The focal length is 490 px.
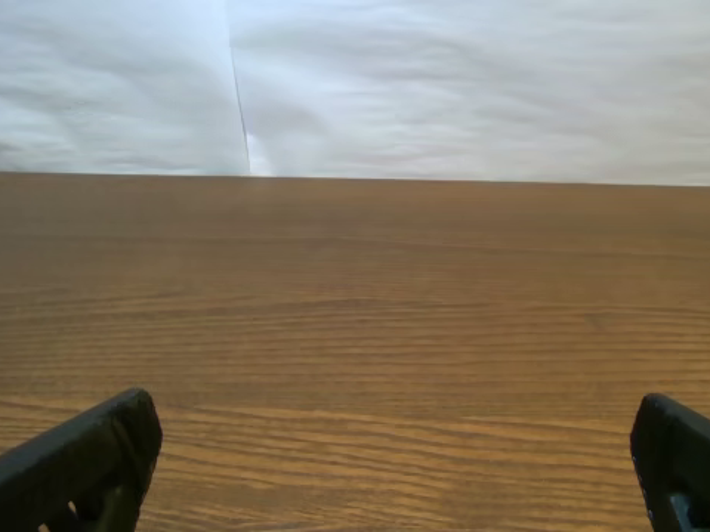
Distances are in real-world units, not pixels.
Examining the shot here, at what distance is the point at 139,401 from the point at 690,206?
2.099 ft

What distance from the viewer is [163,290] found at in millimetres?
449

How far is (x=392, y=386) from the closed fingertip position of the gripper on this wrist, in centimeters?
24.3

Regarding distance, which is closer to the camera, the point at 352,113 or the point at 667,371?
the point at 667,371

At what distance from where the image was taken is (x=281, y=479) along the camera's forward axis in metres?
0.28

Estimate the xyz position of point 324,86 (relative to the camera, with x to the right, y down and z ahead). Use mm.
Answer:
(-35, -217, 591)

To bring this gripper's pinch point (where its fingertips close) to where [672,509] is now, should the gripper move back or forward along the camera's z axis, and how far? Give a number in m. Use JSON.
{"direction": "back", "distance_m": 0.017}

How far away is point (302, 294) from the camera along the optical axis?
17.09 inches

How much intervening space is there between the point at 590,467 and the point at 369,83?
0.47 m

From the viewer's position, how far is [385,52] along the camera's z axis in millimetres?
559

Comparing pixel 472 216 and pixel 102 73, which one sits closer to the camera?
pixel 472 216

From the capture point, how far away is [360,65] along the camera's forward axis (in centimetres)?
57.1

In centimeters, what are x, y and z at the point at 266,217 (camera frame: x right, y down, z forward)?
(-9.9, -5.5, 56.4)

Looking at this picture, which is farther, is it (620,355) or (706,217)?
(706,217)

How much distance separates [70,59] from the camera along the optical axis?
24.27 inches

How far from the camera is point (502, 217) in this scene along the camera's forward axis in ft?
1.78

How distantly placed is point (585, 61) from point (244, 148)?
42.9 cm

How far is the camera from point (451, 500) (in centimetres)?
26.1

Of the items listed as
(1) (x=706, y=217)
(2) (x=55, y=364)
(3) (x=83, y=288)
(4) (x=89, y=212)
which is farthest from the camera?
(4) (x=89, y=212)

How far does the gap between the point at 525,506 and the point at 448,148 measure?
45.5 centimetres

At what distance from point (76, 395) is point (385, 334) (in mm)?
221

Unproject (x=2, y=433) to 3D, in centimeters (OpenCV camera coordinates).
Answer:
(-22.1, 10.6, 32.0)

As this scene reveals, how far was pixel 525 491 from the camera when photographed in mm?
262

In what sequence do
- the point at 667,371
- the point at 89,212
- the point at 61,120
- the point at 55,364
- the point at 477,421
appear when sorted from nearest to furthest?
the point at 477,421 < the point at 667,371 < the point at 55,364 < the point at 89,212 < the point at 61,120

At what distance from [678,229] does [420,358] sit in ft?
1.16

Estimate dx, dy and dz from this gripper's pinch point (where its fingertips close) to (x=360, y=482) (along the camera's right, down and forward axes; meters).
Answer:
(-0.005, 0.092, 0.175)

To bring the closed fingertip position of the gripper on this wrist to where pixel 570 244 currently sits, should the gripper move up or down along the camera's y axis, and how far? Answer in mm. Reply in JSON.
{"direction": "up", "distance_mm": 54}
